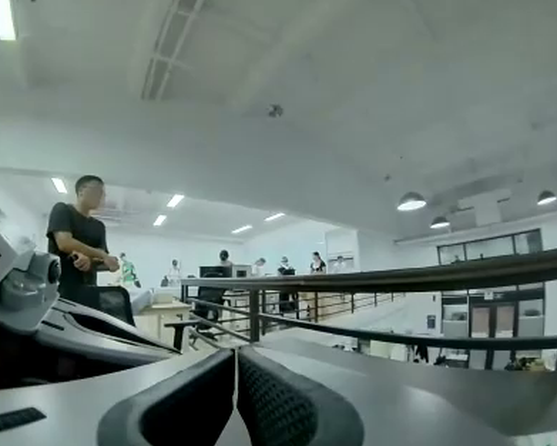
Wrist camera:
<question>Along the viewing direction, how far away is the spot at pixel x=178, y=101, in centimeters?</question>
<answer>That's 273 cm.</answer>
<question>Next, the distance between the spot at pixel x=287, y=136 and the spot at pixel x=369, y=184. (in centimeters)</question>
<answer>Just about 258 cm.</answer>
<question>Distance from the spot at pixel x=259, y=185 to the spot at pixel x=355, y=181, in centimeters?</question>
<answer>~252 cm</answer>
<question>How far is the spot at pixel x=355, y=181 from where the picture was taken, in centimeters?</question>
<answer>501 cm, roughly.</answer>
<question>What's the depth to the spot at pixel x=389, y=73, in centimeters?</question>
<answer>The camera is 265 cm from the spot at pixel x=389, y=73.</answer>
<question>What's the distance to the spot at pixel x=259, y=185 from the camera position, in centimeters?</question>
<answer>Somewhere near 364 cm.</answer>
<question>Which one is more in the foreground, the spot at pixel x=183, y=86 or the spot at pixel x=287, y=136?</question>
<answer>Closer: the spot at pixel x=183, y=86</answer>
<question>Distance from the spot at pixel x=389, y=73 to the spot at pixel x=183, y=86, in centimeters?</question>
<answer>~286 cm</answer>
